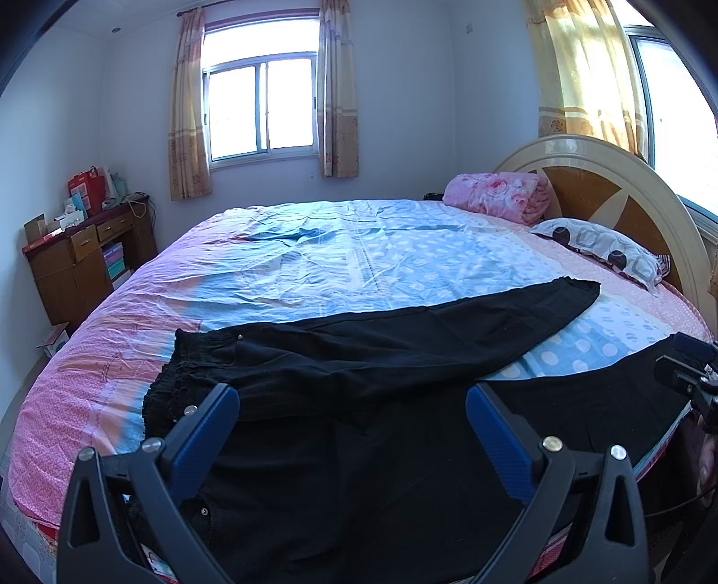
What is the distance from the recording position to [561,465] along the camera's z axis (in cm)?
5.0

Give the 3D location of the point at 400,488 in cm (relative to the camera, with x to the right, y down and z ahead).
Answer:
(4.1, 15.2, 19.0)

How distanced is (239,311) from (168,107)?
7.929ft

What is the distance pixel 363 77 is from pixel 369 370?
2448 mm

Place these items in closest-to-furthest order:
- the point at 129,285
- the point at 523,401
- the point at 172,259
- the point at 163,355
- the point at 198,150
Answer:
1. the point at 523,401
2. the point at 163,355
3. the point at 129,285
4. the point at 172,259
5. the point at 198,150

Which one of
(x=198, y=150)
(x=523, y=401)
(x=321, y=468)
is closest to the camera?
(x=321, y=468)

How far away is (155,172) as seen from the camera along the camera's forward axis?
172.3 cm

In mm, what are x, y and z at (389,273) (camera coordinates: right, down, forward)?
(82, -70, 573)

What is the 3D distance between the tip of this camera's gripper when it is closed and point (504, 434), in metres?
0.077

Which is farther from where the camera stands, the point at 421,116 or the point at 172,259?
the point at 421,116

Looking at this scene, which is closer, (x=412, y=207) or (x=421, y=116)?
(x=412, y=207)

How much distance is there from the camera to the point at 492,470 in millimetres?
195

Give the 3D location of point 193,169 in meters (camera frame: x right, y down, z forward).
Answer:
(-1.272, -1.116, 1.757)

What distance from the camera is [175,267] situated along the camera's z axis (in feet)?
1.847

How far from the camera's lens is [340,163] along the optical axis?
6.390ft

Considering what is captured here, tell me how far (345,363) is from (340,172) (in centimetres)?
201.9

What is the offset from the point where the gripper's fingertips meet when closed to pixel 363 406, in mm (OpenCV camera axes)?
(13, 62, 125)

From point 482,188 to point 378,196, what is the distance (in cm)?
117.5

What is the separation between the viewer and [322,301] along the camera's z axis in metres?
0.480

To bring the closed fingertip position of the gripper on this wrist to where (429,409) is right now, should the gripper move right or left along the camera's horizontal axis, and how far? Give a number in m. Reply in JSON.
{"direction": "right", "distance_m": 0.081}

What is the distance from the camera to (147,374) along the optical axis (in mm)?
296

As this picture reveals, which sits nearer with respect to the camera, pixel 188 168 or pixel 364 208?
pixel 364 208

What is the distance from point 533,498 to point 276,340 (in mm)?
353

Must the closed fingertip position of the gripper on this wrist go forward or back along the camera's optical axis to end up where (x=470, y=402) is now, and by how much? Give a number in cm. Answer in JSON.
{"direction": "back", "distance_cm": 2.6}

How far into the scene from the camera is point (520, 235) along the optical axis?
2.876ft

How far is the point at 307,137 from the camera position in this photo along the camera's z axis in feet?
6.533

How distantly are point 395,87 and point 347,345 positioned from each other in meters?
2.438
